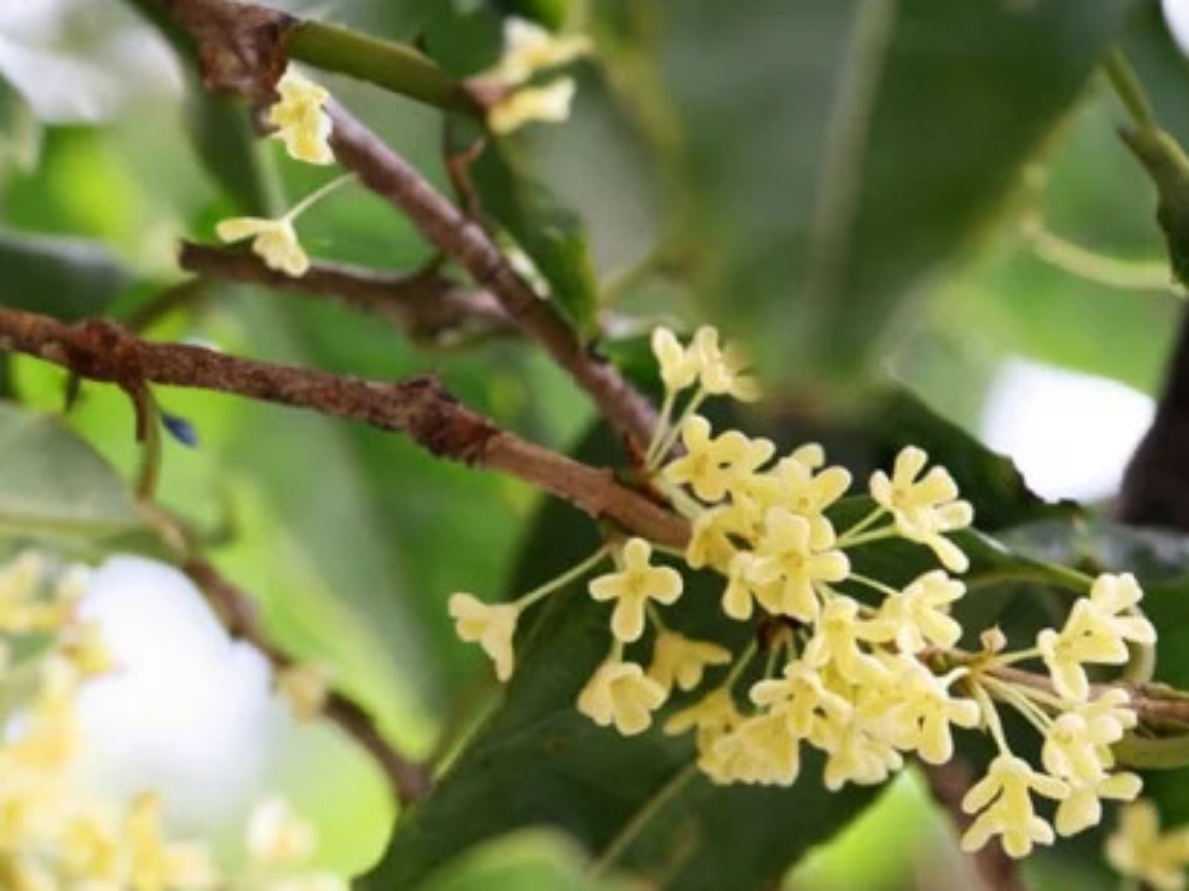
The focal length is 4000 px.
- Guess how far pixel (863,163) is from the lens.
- 21.5 centimetres
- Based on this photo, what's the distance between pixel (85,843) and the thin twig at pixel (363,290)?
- 5.2 centimetres
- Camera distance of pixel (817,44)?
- 21.8 centimetres
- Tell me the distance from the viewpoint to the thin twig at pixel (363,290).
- 30.2 centimetres
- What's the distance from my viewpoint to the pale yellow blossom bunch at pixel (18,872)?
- 32.2 centimetres
